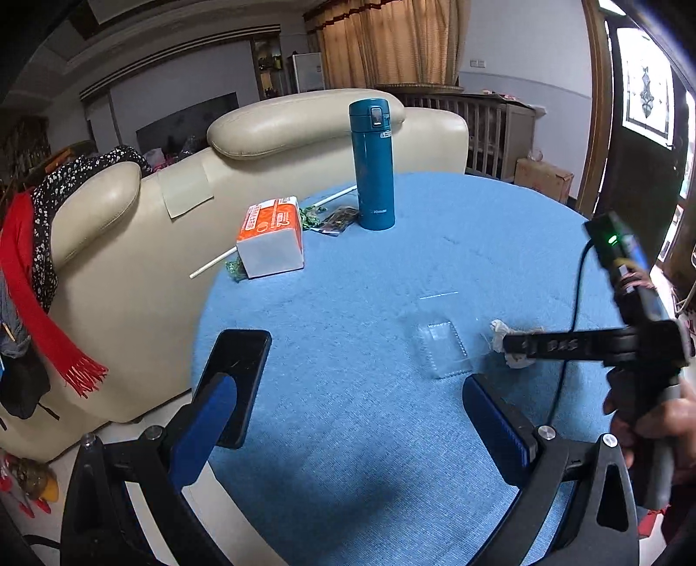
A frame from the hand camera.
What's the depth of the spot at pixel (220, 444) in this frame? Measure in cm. 20.4 centimeters
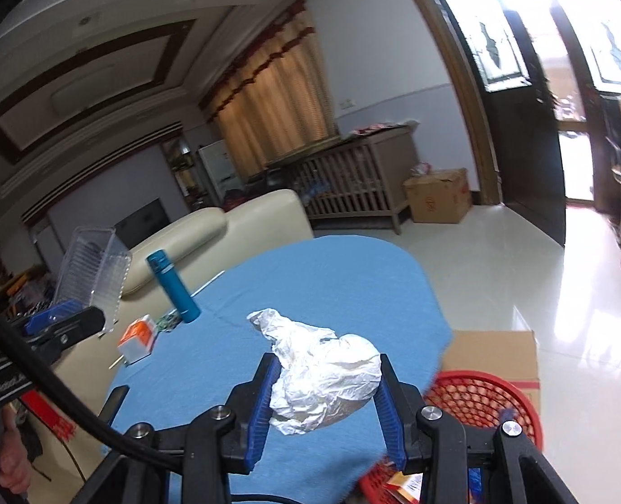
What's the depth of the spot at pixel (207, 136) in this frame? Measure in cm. 457.8 centimeters
